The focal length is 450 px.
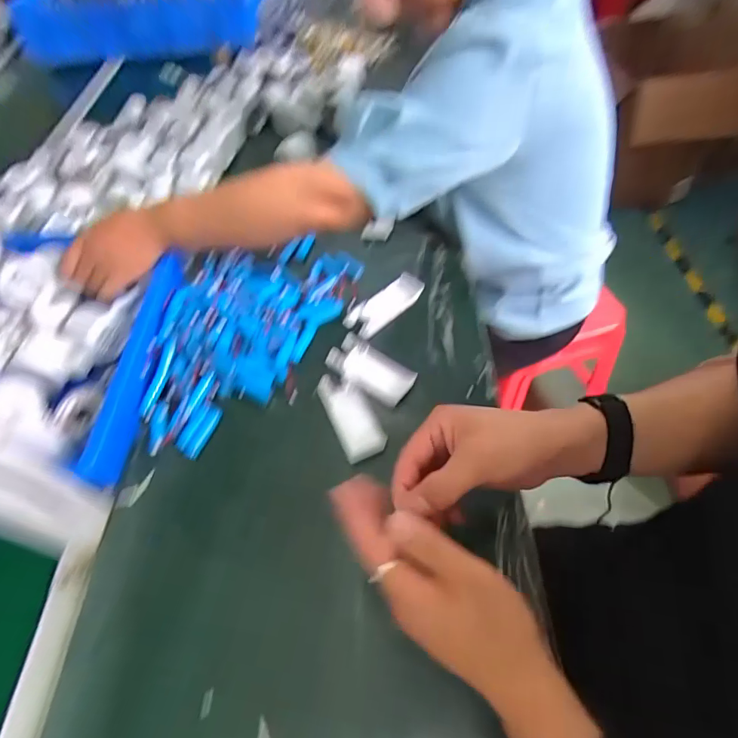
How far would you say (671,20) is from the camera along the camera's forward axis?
1.839 metres

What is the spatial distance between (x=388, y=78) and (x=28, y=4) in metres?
1.012

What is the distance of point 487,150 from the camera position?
19.01 inches

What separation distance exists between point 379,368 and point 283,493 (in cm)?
18.1

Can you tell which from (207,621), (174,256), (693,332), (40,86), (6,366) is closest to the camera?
(207,621)

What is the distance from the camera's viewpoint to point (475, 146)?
475 millimetres

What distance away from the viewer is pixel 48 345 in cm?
52.0

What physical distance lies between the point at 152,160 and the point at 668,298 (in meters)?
1.789

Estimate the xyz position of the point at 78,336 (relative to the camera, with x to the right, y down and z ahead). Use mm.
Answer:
(-349, -38, 535)

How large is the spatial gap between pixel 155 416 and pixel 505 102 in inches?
19.43

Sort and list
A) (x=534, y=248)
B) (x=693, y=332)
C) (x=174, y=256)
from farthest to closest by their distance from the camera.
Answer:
(x=693, y=332), (x=534, y=248), (x=174, y=256)

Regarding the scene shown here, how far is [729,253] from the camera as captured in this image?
5.355 feet

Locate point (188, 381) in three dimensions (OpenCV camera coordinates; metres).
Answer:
(-0.210, 0.014, 0.519)

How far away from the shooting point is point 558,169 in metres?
0.559

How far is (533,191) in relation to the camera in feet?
1.882

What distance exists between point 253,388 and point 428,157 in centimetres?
32.1

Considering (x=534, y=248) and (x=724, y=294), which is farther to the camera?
(x=724, y=294)

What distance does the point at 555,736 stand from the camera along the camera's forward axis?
0.241 metres

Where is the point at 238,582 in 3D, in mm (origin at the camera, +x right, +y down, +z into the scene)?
(-138, 226, 470)

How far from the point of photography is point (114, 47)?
1.272 metres

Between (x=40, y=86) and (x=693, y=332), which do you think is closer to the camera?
(x=40, y=86)

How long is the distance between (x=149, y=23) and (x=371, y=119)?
49.70 inches

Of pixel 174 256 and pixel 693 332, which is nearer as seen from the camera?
pixel 174 256
